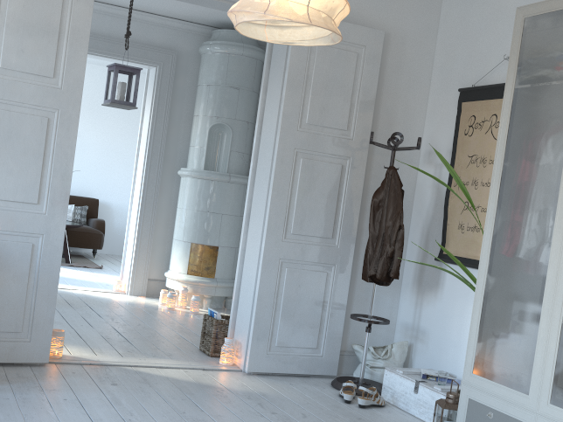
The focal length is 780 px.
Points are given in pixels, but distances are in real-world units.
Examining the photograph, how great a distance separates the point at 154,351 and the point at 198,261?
89.4 inches

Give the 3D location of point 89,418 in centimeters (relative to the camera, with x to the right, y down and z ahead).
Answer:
(-90, 98, 358)

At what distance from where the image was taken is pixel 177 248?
758cm

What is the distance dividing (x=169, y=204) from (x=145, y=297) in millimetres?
977

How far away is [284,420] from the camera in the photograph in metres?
4.05

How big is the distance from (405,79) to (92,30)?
3460mm

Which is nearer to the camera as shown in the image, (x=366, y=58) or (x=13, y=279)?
(x=13, y=279)

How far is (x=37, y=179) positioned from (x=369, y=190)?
2253 millimetres

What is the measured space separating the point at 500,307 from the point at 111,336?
2955mm

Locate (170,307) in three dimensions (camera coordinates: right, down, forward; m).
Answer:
(-1.03, 0.90, 7.15)

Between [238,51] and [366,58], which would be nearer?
[366,58]

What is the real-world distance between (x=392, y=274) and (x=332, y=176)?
2.49 feet

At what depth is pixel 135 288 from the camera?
25.4 ft

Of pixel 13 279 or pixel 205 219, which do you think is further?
pixel 205 219

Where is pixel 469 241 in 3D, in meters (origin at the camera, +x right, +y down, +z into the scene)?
(1.16, 0.19, 4.93)

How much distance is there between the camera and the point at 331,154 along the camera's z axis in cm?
513

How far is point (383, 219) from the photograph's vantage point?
4.93m

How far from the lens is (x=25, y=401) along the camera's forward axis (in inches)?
145

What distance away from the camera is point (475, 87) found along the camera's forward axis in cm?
503

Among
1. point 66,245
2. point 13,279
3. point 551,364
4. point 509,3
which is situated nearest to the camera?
point 551,364

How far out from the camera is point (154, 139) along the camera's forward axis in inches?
304

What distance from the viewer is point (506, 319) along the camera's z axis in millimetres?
6005

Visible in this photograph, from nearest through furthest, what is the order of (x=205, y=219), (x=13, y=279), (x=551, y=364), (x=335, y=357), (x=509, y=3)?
(x=551, y=364) → (x=13, y=279) → (x=509, y=3) → (x=335, y=357) → (x=205, y=219)
